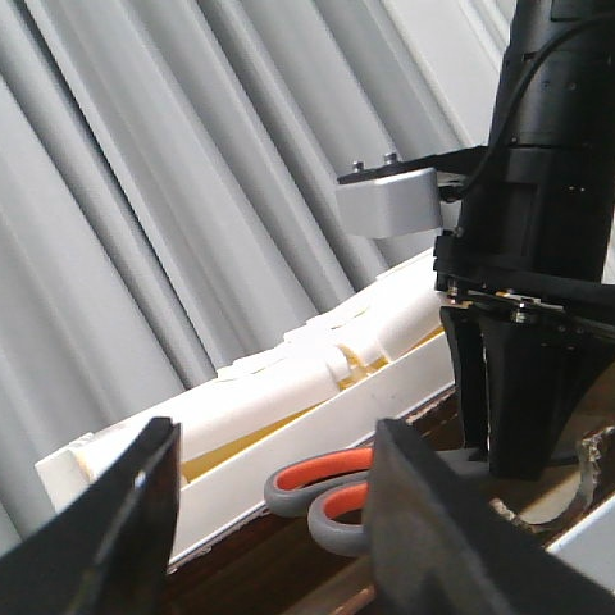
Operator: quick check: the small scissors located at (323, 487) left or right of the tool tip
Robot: Right.
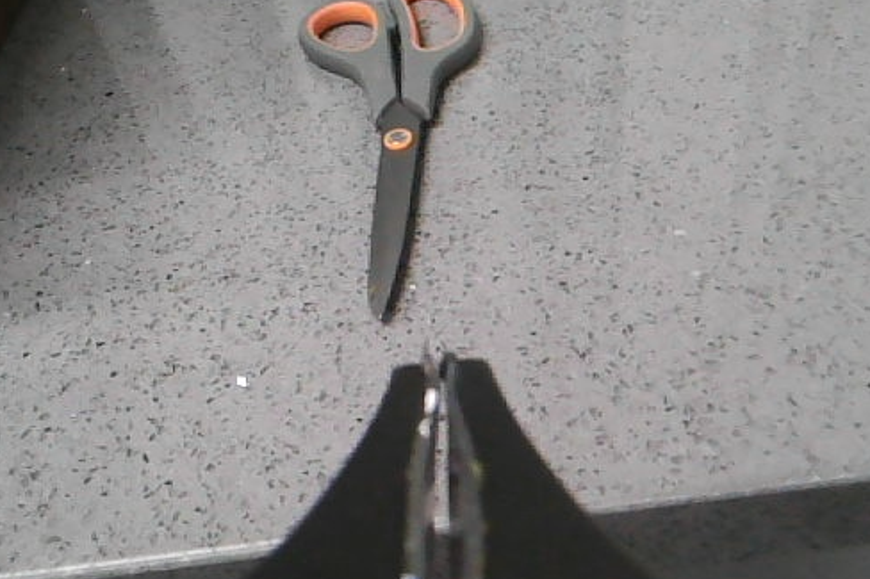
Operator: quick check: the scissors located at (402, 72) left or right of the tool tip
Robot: Left.
